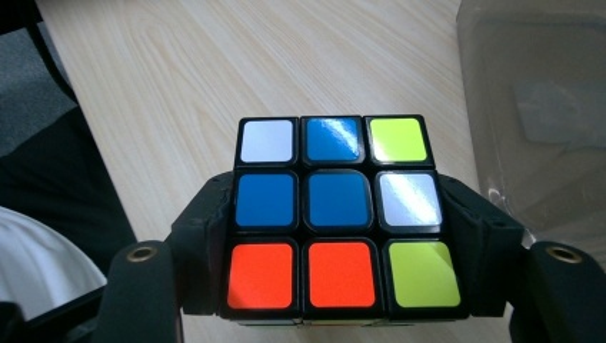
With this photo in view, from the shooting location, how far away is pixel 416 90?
0.698 ft

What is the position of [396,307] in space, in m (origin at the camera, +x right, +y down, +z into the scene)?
(0.021, 0.031, 0.070)

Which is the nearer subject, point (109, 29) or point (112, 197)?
point (112, 197)

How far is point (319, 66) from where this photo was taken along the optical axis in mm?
228

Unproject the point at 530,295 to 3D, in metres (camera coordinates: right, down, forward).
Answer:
(0.046, 0.025, 0.061)

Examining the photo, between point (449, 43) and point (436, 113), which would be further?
point (449, 43)

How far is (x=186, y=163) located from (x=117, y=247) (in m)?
0.082

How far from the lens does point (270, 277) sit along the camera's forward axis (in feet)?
0.245

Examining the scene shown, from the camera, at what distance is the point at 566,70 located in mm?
209

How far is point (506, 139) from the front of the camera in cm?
19.1

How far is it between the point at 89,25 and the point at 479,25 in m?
0.321

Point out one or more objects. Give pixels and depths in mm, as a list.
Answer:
- cube (336, 215): 83 mm

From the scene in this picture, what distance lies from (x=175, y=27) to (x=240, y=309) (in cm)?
25.6

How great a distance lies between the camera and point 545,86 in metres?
0.203

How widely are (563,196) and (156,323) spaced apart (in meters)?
0.210

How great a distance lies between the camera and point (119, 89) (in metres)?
0.227

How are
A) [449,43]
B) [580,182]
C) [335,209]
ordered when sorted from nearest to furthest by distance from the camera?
1. [335,209]
2. [580,182]
3. [449,43]

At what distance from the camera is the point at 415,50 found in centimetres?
23.0
